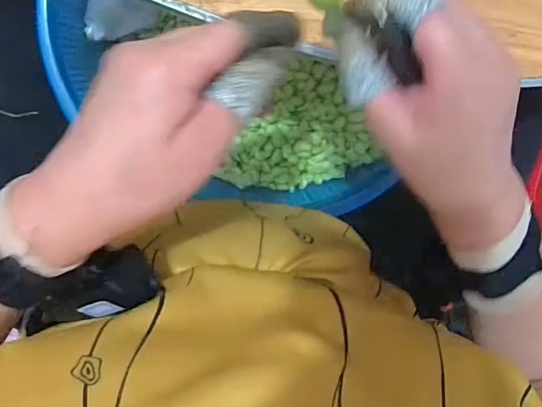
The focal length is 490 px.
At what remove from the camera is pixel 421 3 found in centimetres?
19.1

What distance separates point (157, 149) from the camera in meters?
0.19

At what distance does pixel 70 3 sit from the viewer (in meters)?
0.42

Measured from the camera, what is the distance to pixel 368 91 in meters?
0.22

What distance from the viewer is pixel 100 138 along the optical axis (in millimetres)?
189

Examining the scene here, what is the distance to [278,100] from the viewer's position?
1.584ft
